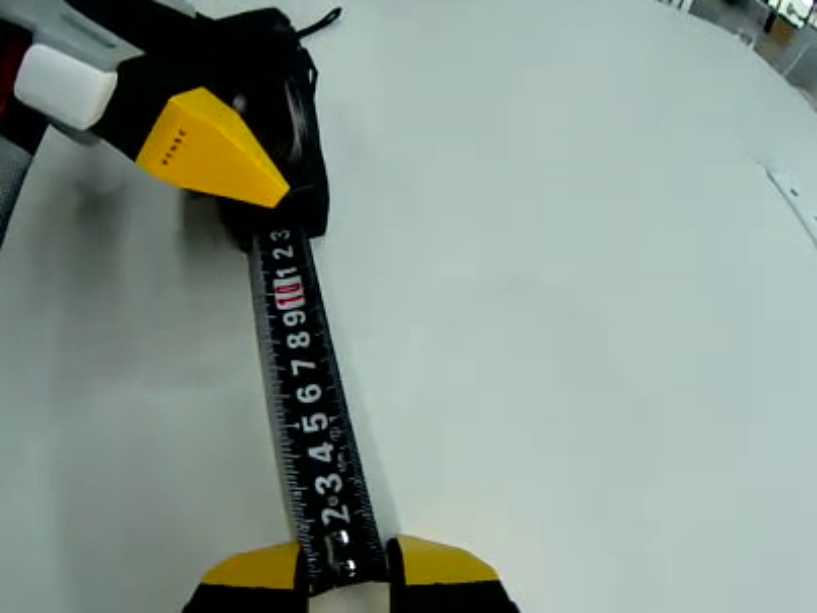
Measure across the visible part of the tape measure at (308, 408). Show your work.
True size ≈ 2.3 cm
Edges: (272, 417), (345, 400)
Apparent size = sqrt((345 - 272)^2 + (417 - 400)^2) = 75 px
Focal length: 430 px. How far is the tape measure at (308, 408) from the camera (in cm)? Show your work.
Depth = focal length * true size / apparent size = 430 * 2.3 / 75 = 13.2 cm
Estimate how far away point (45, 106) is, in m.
0.09
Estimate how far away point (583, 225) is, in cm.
18.1
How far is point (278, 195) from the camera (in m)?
0.13
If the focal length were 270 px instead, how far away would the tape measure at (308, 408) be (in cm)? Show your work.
Depth = focal length * true size / apparent size = 270 * 2.3 / 75 = 8.3 cm
